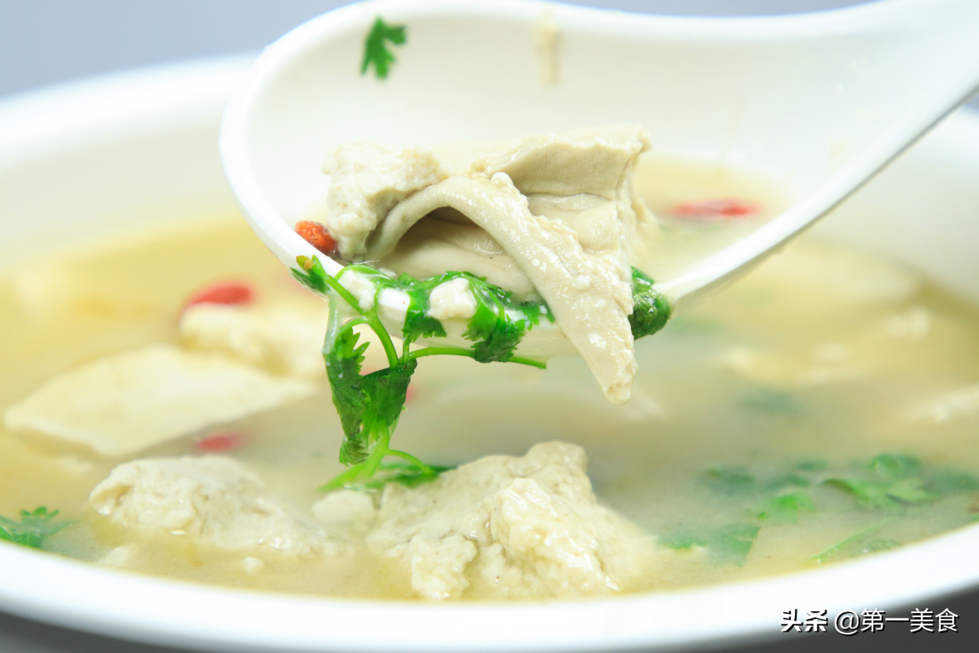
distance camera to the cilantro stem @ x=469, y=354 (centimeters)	21
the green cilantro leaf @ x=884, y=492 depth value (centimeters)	24
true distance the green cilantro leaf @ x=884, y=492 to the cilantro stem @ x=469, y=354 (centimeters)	9
